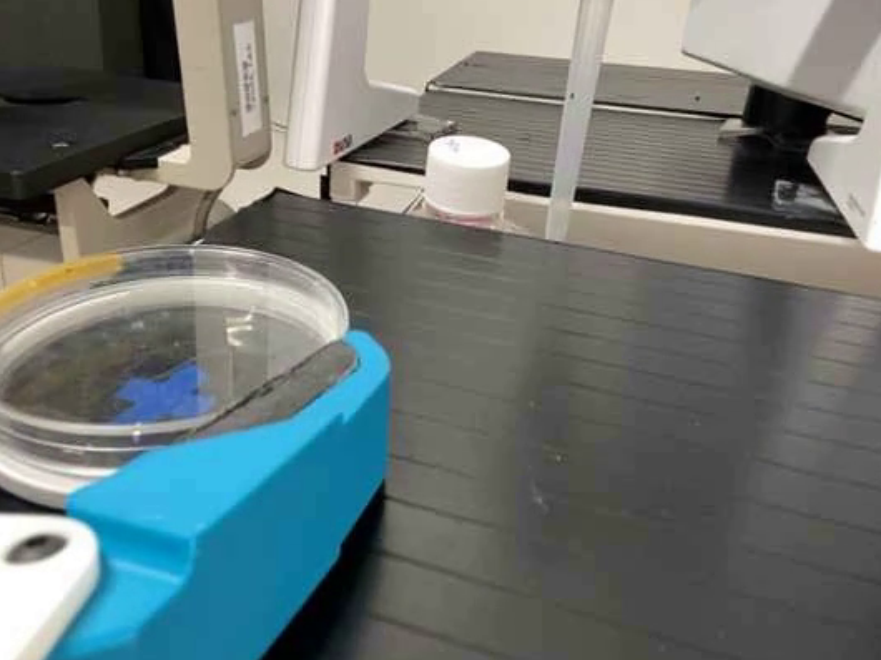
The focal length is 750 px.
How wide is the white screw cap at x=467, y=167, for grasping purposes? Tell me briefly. About 36 millimetres, judging by the image.
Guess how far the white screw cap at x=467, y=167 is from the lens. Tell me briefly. Roughly 332 millimetres from the viewpoint.
